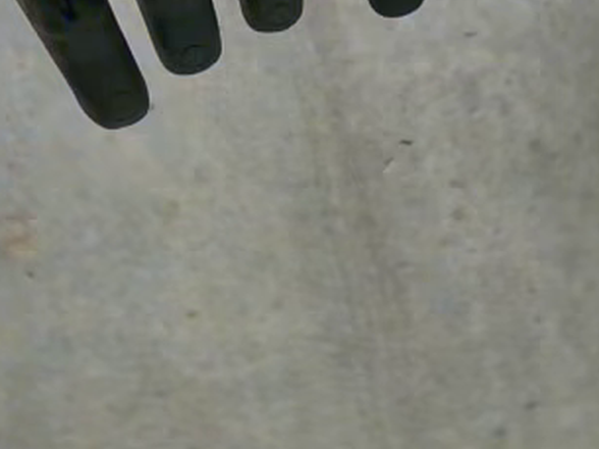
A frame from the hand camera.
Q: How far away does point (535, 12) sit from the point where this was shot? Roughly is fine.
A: That's 74 cm.
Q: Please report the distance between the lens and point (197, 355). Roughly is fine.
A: That's 63 cm.
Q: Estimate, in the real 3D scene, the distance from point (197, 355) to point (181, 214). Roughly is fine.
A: That's roughly 11 cm.
